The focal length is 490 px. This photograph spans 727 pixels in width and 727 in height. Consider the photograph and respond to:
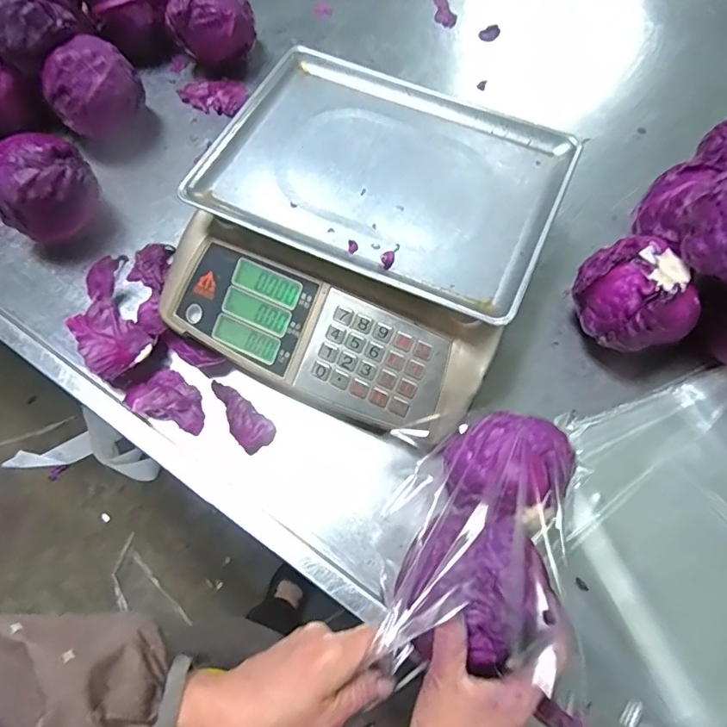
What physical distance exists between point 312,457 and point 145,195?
1.283 ft

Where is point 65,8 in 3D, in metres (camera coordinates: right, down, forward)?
(-0.348, -0.415, 0.572)

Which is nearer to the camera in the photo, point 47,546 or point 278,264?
point 278,264

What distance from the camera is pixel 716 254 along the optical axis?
0.414 m

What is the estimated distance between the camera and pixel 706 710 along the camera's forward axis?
0.401m

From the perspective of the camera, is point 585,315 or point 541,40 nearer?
point 585,315

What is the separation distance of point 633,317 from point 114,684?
0.484m

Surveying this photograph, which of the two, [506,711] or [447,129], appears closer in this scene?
[506,711]

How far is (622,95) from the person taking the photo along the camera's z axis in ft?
2.250

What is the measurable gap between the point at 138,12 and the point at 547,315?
2.242 feet

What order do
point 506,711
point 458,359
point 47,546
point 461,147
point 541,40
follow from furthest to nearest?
1. point 47,546
2. point 541,40
3. point 461,147
4. point 458,359
5. point 506,711

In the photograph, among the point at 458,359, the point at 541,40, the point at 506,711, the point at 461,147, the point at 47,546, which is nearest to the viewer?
the point at 506,711

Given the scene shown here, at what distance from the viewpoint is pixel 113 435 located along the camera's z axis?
1295 millimetres

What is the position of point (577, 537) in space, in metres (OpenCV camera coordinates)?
(0.198, 0.160, 0.453)

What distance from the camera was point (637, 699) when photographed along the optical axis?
40.7 centimetres

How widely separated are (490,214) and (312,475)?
31.3 cm

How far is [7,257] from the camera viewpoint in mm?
596

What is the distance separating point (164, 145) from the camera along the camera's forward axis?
0.657m

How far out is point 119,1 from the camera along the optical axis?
2.113 feet

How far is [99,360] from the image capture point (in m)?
0.528

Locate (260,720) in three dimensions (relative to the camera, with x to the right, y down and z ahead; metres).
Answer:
(-0.057, 0.196, 0.270)

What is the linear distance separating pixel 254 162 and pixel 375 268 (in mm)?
174

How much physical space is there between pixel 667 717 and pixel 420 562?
26.0cm
